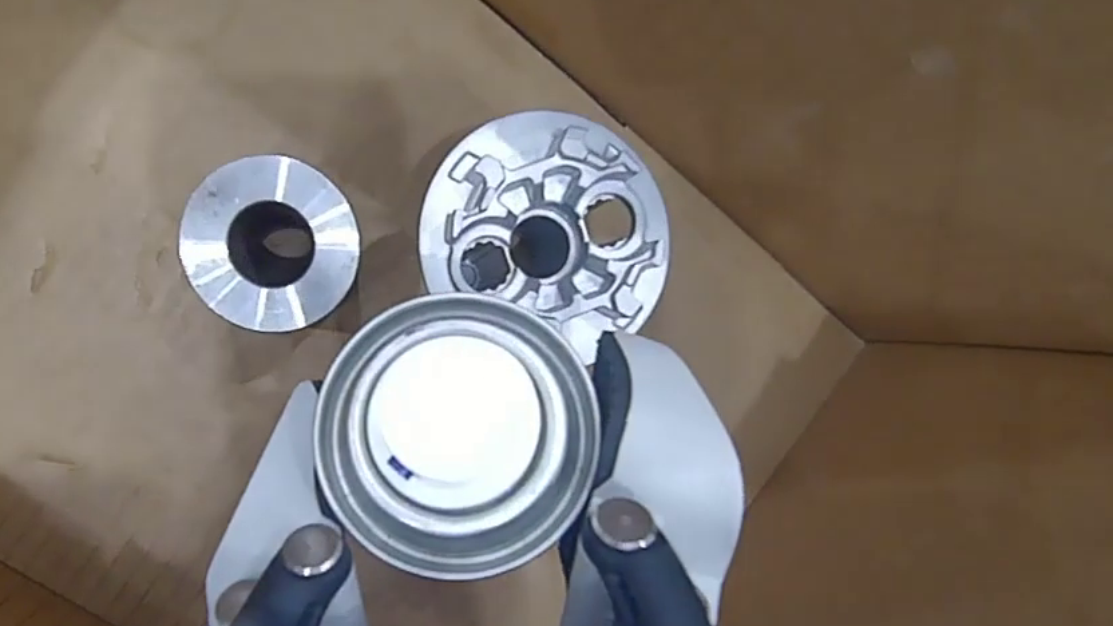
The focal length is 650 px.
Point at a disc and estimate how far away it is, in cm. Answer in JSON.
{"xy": [480, 198], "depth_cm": 17.2}
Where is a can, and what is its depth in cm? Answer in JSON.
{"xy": [452, 431], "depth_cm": 10.1}
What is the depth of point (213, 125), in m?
0.184
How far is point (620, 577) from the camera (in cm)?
8.2
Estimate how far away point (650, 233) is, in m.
0.178
